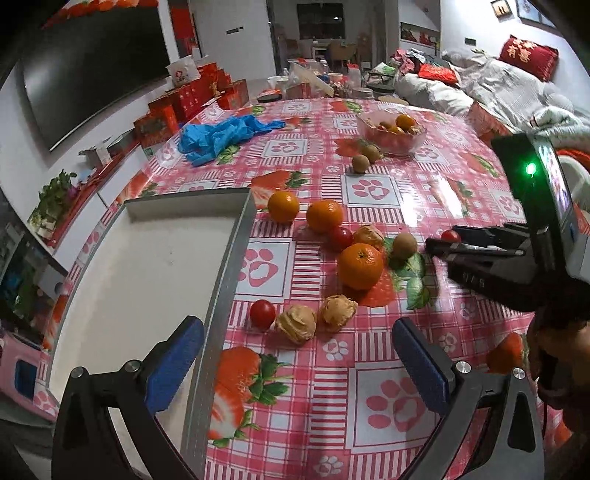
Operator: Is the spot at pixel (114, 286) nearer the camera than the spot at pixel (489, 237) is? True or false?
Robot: False
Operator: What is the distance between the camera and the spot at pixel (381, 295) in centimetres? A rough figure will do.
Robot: 19cm
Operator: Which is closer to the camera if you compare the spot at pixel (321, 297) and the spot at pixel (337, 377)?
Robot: The spot at pixel (337, 377)
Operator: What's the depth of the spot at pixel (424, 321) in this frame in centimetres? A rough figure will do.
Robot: 17cm
